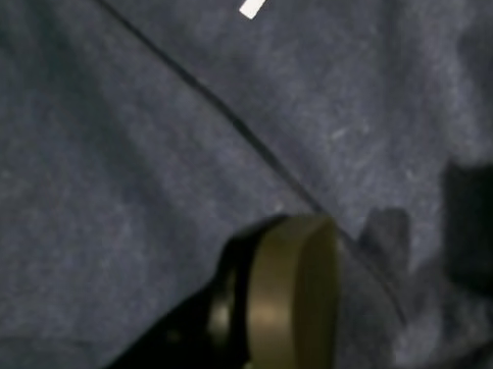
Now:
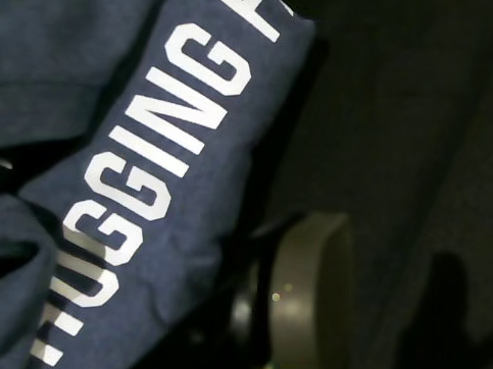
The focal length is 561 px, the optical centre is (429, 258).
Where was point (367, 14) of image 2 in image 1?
out of view
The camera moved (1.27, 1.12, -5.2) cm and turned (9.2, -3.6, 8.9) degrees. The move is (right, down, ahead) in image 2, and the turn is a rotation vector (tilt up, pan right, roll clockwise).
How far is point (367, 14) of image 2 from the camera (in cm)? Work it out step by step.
In image 1: out of view, so can't triangulate
Depth ≈ 29.8 cm
